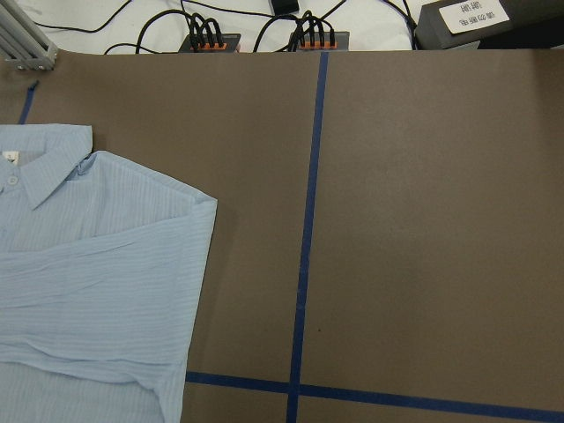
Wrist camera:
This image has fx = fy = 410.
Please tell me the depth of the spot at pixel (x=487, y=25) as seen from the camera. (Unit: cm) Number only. 54.6
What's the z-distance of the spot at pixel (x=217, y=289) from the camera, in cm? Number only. 44.2
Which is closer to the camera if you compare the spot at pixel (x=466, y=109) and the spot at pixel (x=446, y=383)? spot at pixel (x=446, y=383)
